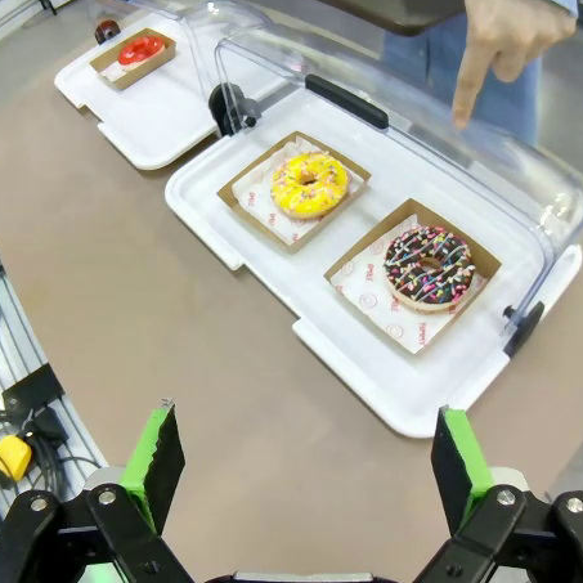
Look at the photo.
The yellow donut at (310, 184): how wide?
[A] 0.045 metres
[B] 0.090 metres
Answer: [B] 0.090 metres
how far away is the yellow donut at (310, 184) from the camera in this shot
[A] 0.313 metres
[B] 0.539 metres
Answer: [B] 0.539 metres
